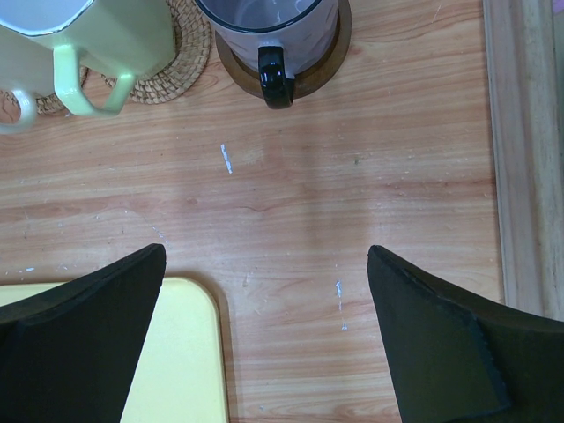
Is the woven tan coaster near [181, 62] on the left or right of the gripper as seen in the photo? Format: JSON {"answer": "left"}
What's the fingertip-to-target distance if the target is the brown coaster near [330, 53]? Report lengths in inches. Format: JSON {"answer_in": 7.3}
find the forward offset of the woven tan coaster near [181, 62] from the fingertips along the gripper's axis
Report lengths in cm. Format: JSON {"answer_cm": 20.1}
